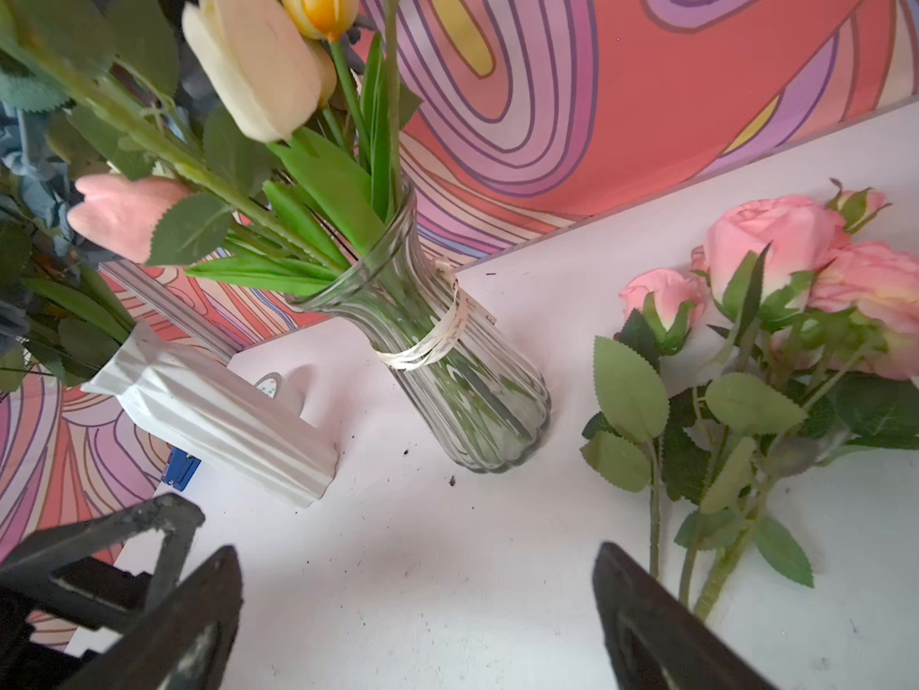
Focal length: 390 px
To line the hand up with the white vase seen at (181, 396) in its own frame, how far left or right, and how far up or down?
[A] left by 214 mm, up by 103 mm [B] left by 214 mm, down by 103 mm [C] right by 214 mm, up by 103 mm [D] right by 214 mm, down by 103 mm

[B] left by 214 mm, down by 103 mm

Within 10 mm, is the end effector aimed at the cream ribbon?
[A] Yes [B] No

[B] No

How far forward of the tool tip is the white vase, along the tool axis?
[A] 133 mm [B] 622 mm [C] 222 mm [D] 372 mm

[C] 222 mm

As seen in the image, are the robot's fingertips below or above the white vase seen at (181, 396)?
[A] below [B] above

[A] below

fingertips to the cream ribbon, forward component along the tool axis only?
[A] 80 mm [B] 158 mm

[B] 158 mm

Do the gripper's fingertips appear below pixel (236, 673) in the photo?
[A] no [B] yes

[A] no

